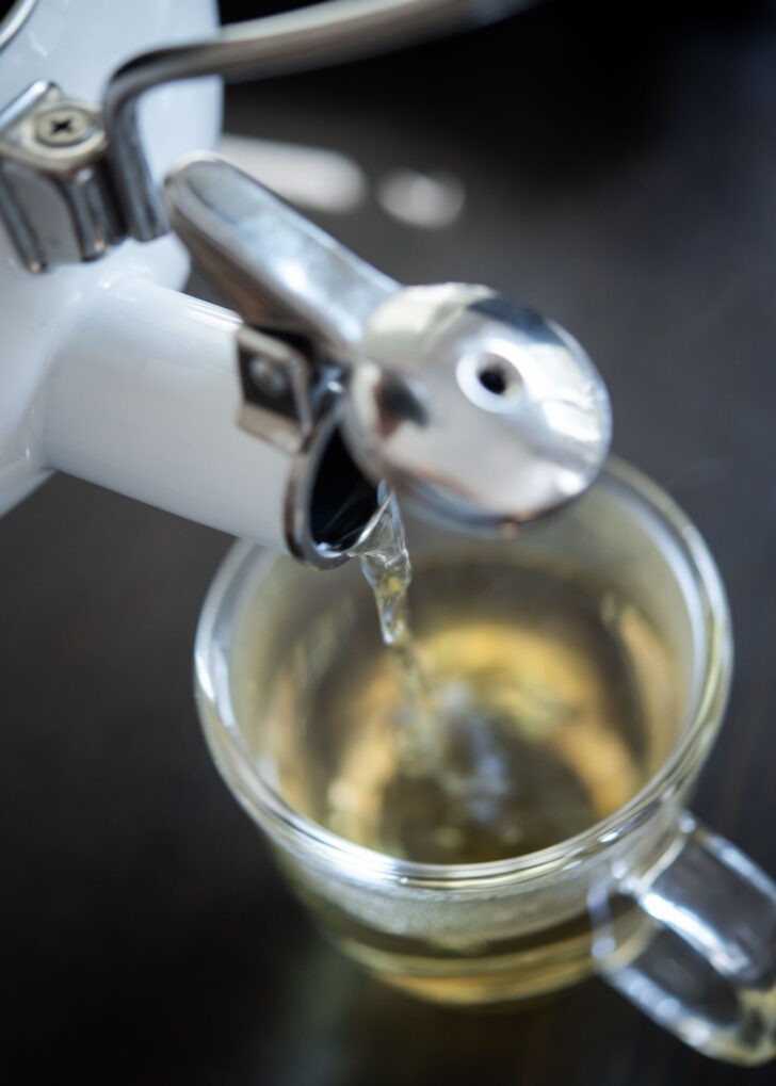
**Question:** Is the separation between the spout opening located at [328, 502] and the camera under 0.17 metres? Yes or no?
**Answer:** no

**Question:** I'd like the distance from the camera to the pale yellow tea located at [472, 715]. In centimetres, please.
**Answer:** 38.0 centimetres

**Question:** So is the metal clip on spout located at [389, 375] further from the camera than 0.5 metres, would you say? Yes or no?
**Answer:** no

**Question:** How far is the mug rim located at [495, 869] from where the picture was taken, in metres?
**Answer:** 0.315 metres

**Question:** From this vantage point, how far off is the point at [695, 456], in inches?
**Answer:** 16.5 inches

